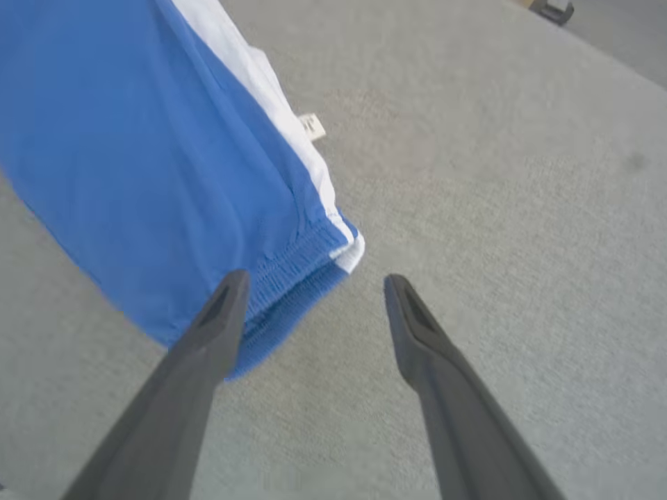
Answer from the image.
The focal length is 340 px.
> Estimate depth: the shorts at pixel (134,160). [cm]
18.4 centimetres.
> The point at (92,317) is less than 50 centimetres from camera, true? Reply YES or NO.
YES.
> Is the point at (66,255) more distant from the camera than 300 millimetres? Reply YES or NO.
NO.
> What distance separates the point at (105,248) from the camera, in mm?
182 millimetres.
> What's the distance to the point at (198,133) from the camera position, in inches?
7.2 inches.
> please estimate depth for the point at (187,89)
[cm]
18.8 centimetres.
